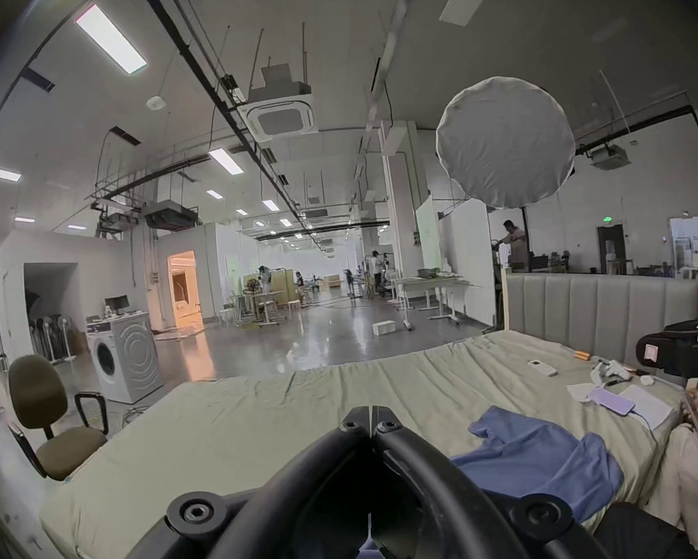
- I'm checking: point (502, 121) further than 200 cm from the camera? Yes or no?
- No
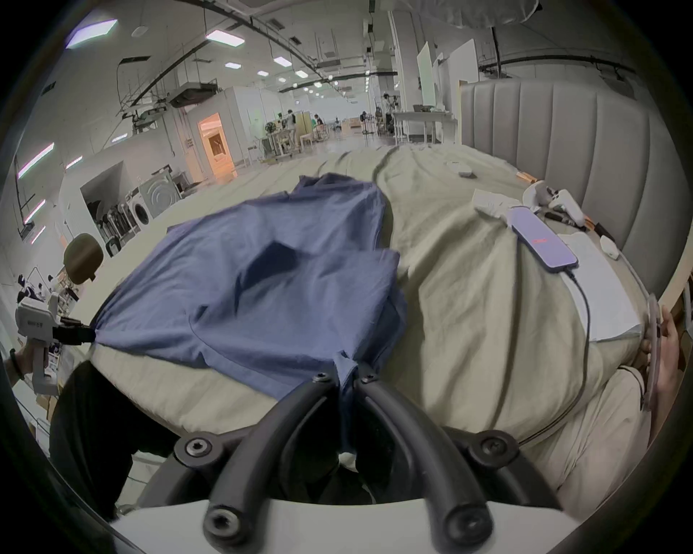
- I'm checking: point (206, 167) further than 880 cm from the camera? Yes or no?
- No
